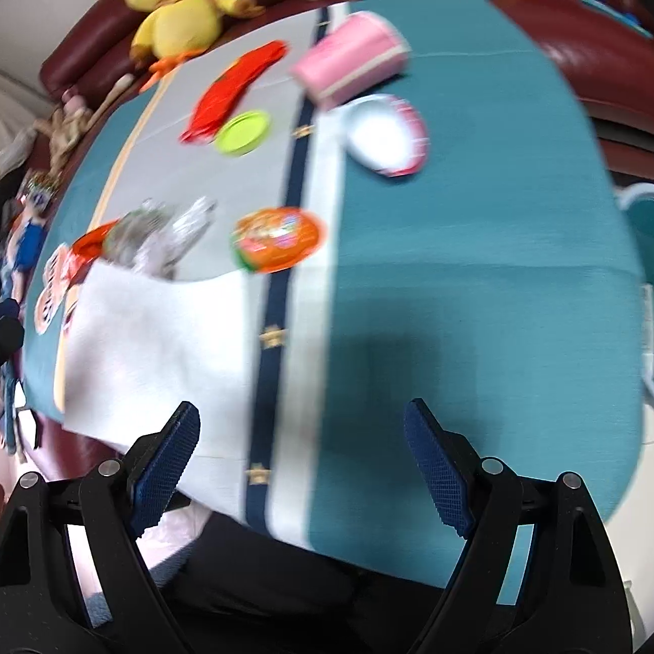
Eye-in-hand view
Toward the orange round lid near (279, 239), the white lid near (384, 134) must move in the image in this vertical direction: down.
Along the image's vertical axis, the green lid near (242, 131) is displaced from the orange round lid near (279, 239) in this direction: up.
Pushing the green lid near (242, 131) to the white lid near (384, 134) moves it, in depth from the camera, closer
